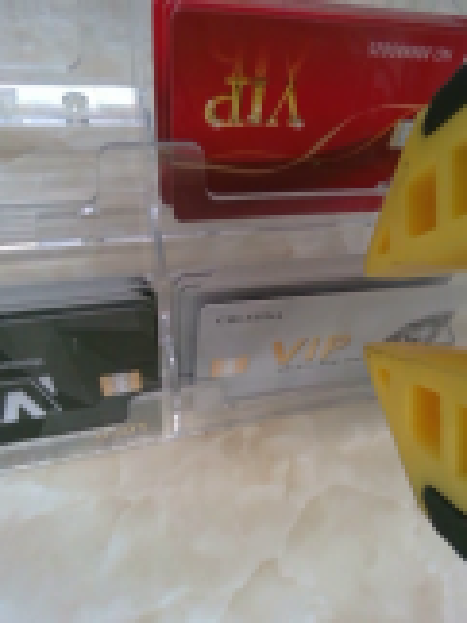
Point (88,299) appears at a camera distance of 3.5 inches.
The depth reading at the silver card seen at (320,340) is 4.7 inches.
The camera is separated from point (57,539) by 4.3 inches.
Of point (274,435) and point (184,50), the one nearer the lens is point (184,50).
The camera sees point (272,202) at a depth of 4.7 inches.
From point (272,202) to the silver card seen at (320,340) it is 1.8 inches.
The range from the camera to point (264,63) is 3.7 inches.
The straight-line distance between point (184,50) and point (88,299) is 2.5 inches.
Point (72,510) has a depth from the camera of 4.5 inches.
